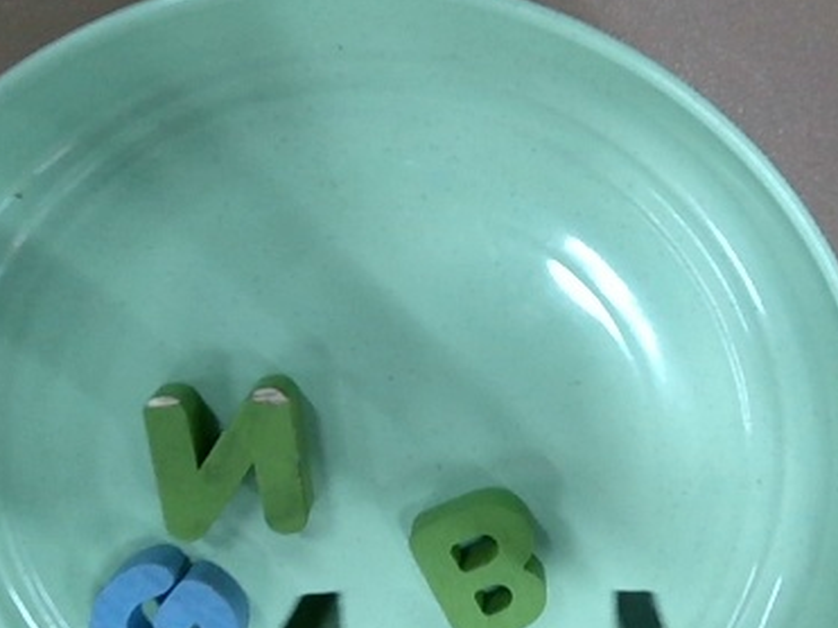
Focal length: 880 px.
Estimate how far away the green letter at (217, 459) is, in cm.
17.5
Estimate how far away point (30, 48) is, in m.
0.163
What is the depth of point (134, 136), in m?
0.157
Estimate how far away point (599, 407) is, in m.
0.182
